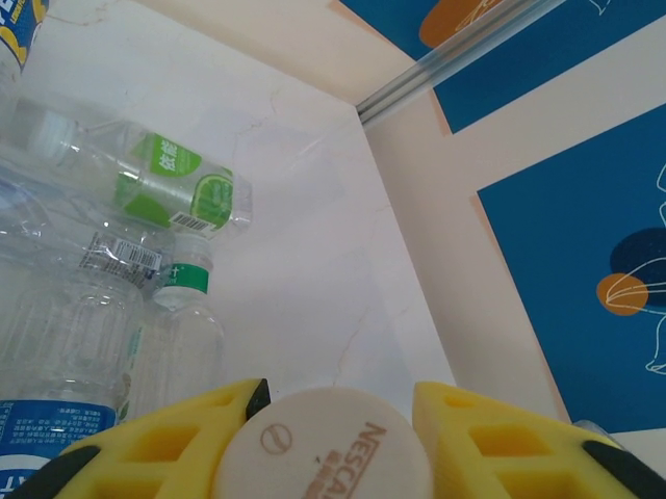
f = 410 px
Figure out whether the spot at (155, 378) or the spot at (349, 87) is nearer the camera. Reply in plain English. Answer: It's the spot at (155, 378).
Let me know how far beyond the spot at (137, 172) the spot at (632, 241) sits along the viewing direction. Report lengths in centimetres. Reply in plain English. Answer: 29.4 centimeters farther.
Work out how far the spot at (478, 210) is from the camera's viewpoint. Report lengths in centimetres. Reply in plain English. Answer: 70.0 centimeters or so.
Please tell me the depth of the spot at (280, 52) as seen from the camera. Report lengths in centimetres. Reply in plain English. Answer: 57.4 centimeters or so.
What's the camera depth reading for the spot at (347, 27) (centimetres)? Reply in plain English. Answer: About 57.3 centimeters.
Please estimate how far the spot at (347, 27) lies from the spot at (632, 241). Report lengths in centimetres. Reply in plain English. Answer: About 50.7 centimeters.
